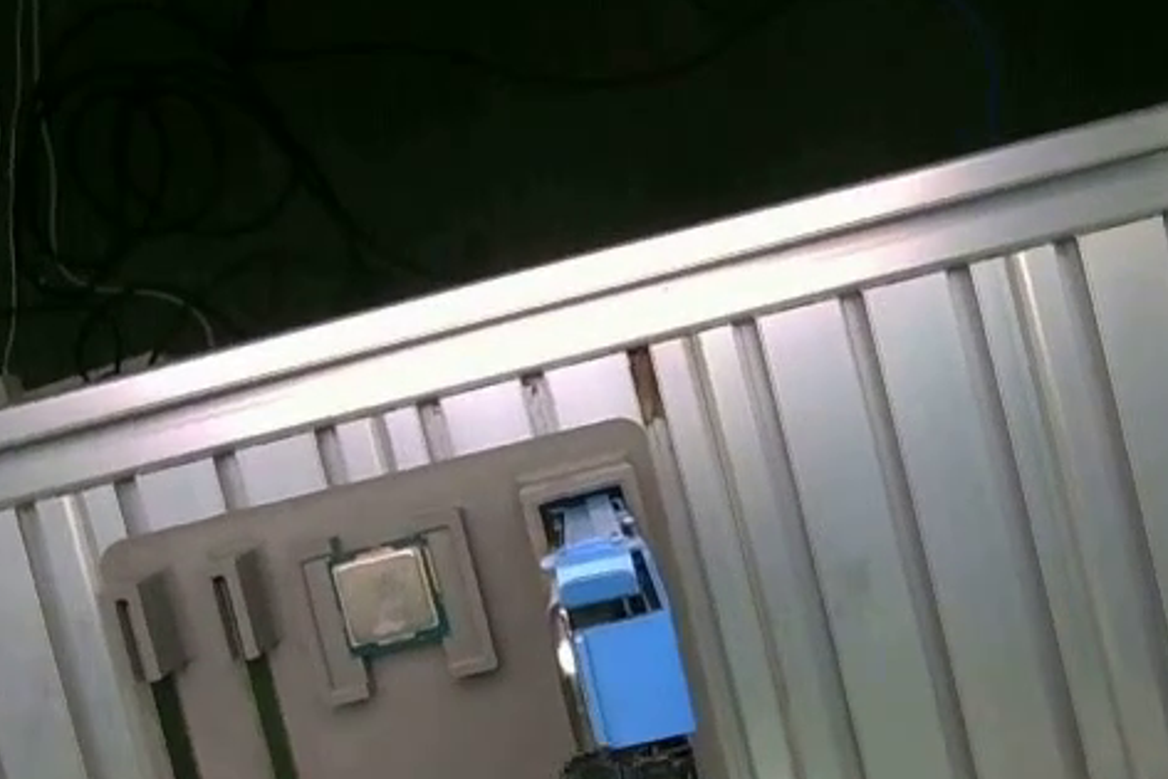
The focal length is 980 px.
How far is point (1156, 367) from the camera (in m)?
0.353
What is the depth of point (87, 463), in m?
0.368
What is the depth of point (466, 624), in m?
0.348
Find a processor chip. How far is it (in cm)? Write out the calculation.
Location: (384, 584)
Opposite edges: (375, 550), (400, 643)
Span in pixels = sqrt((400 - 375)**2 + (643 - 550)**2) = 96 px
Real span ~ 3.5 cm
Distance = focal length * real span / span in pixels = 980 * 3.5 / 96 = 35.7 cm
